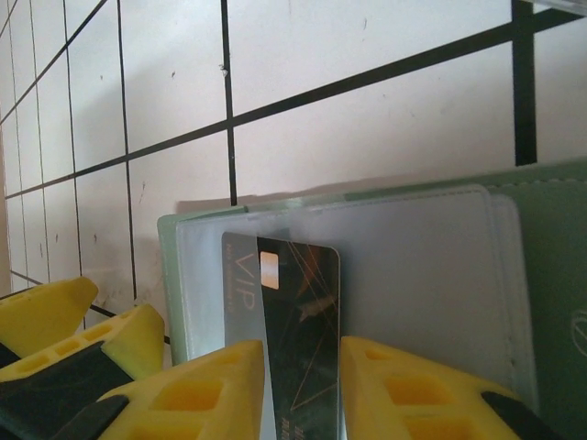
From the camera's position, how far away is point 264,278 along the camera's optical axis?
0.120 metres

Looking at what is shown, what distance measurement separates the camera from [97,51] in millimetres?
234

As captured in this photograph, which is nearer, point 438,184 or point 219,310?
point 438,184

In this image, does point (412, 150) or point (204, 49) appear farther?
point (204, 49)

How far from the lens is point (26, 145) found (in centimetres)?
38.8

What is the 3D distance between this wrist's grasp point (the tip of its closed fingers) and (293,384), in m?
0.026

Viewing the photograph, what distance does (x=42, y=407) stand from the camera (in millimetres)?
121

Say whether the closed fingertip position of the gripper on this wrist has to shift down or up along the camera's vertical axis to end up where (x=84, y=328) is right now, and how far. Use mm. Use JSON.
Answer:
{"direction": "down", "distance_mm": 48}

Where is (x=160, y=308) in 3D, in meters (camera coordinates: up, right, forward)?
(-0.045, -0.070, 0.192)

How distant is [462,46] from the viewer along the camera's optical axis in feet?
0.270

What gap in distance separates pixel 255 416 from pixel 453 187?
6.7 centimetres

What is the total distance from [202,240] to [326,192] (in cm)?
6.2

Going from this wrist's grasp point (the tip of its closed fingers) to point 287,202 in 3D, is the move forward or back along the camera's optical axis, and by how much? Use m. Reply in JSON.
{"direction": "forward", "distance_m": 0.025}

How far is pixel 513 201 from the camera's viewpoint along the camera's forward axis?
0.074 m

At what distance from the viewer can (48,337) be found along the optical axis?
225 mm

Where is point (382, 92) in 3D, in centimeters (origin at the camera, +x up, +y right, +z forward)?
(3.5, 2.4, 9.7)

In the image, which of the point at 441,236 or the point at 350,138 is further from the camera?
the point at 350,138

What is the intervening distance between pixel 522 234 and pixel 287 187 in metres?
0.071

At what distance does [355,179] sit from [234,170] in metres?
0.057

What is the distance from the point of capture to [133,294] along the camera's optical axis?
0.708 feet

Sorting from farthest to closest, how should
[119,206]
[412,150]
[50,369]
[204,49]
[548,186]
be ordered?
1. [119,206]
2. [204,49]
3. [50,369]
4. [412,150]
5. [548,186]

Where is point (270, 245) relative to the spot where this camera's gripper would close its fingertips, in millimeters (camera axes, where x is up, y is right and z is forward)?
(27, -10, 25)

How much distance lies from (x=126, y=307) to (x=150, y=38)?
15.6cm

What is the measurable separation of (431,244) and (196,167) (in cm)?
11.1

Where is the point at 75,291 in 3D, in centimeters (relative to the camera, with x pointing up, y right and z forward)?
(-4.4, -14.2, 23.5)

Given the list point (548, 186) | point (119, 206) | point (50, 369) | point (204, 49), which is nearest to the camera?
point (548, 186)

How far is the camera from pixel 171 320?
167mm
